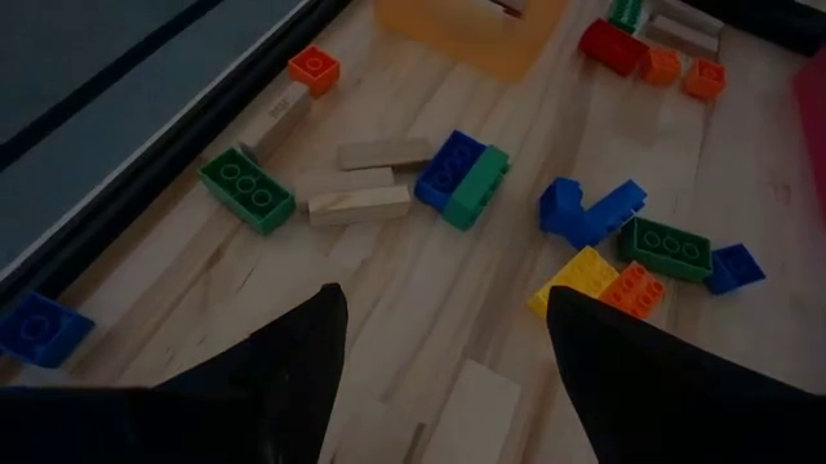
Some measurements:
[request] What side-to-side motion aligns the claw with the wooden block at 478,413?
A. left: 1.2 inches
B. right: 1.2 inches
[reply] B. right: 1.2 inches
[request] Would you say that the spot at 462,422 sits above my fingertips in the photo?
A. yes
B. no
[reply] B. no
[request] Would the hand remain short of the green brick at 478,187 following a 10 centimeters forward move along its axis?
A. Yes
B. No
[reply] A. Yes
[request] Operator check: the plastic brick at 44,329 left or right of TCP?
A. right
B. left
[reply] B. left
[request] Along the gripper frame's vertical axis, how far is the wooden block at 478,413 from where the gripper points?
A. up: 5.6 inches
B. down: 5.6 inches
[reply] B. down: 5.6 inches
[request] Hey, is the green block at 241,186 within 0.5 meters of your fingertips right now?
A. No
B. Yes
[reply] B. Yes
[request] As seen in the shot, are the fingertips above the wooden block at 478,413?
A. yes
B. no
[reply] A. yes
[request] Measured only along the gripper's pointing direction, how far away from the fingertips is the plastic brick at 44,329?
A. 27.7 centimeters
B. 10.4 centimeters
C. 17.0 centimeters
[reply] B. 10.4 centimeters
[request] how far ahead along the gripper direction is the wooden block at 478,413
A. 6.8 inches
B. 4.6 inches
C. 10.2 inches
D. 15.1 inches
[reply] B. 4.6 inches
